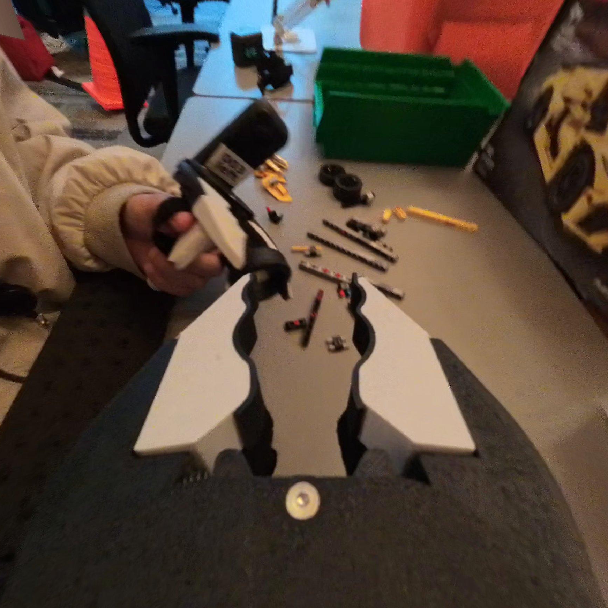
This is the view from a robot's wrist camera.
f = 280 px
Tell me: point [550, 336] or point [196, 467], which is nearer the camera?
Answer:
Point [196, 467]
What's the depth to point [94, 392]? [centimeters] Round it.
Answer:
Approximately 24 cm
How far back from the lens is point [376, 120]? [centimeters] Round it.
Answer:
Approximately 45 cm
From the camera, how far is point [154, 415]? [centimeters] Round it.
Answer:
Approximately 7 cm
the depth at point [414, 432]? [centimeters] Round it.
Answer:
Approximately 6 cm
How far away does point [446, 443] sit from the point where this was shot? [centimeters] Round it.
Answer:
Approximately 6 cm
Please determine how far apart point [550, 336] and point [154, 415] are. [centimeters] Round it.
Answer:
Approximately 41 cm
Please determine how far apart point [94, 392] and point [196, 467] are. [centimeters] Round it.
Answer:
Approximately 24 cm
